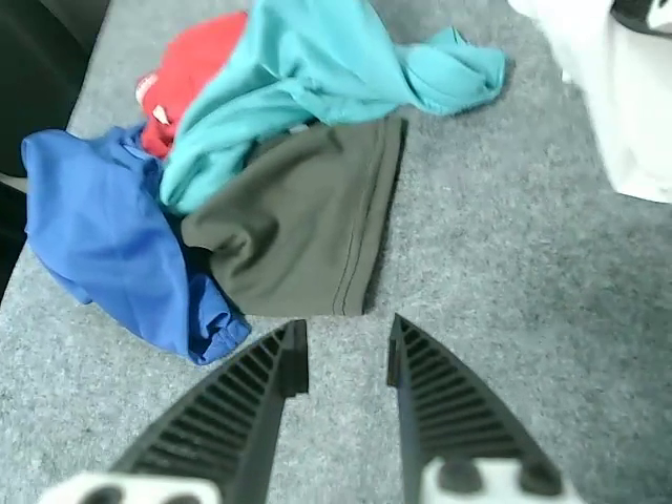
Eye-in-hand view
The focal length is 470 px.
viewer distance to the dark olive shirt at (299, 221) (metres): 0.334
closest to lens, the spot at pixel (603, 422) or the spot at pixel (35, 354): spot at pixel (603, 422)
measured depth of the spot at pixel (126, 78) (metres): 0.486
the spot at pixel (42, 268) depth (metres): 0.444
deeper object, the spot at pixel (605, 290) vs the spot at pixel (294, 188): spot at pixel (294, 188)
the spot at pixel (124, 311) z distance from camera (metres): 0.344
